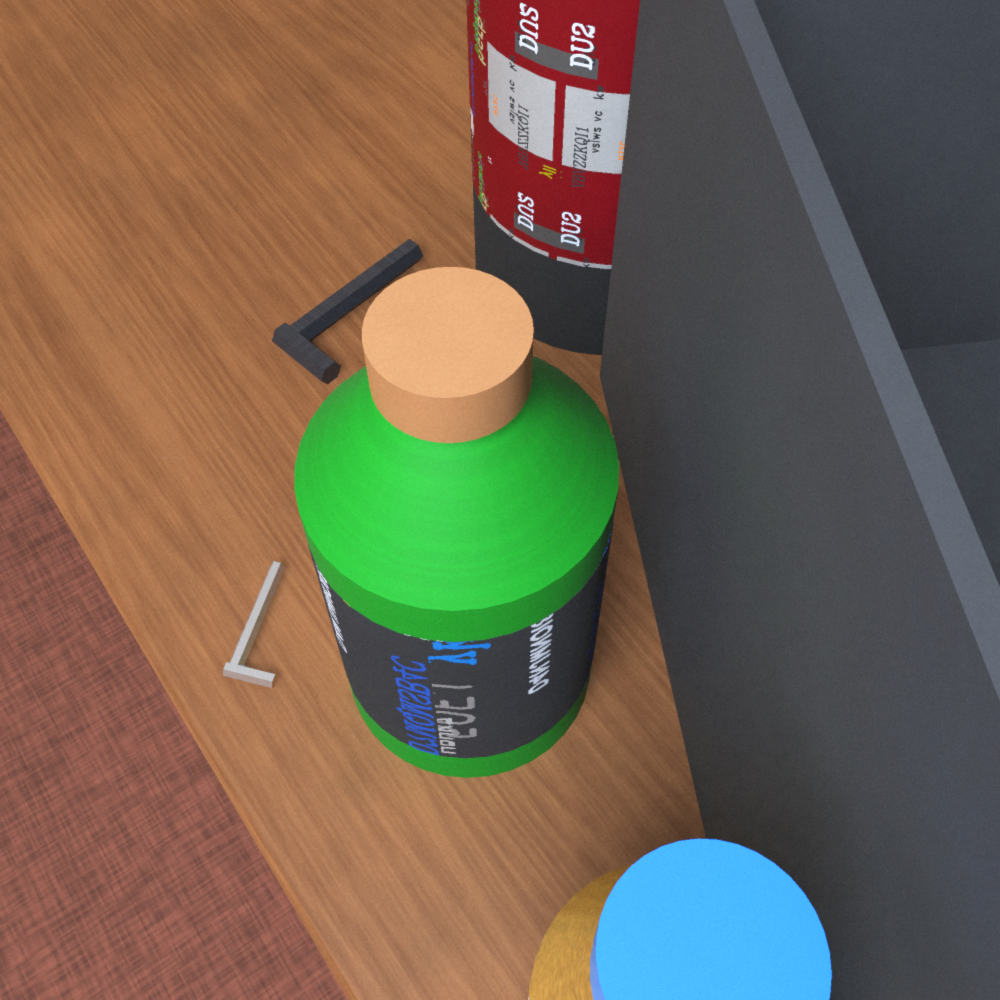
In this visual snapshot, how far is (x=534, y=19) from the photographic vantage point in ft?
0.91

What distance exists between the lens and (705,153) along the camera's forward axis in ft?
0.71

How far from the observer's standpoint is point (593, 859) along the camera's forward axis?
0.28 meters

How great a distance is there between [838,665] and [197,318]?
272 millimetres

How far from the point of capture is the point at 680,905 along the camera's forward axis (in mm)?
149

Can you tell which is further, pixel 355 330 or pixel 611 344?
pixel 355 330

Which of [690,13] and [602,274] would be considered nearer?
[690,13]

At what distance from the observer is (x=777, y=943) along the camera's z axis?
0.15m

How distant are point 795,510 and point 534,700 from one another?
9.6 cm

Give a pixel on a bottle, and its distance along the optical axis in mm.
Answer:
(460, 526), 209 mm

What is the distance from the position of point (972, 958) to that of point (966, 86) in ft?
0.72

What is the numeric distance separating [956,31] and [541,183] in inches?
4.38

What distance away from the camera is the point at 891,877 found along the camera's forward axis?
164 mm

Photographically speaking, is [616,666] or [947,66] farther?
[616,666]

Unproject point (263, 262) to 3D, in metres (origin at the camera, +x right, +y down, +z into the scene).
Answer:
(-0.083, -0.083, 0.396)

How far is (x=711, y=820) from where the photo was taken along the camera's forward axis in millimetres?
279

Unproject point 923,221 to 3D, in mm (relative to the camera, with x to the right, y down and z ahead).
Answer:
(119, -79, 320)

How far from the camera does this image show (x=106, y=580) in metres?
0.33
